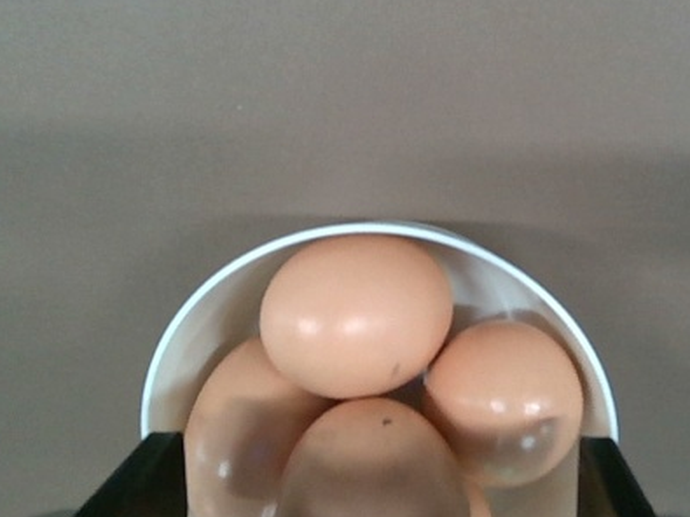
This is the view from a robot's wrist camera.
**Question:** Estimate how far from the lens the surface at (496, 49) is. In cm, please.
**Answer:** 18.0 centimetres

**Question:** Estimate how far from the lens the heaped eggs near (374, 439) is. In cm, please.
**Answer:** 15.5 centimetres

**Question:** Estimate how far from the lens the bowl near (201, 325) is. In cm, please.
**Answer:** 18.1 centimetres

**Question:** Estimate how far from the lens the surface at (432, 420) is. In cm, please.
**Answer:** 17.5 centimetres

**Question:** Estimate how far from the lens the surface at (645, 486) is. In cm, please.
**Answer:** 21.5 centimetres

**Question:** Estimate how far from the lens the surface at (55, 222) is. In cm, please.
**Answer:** 21.8 centimetres

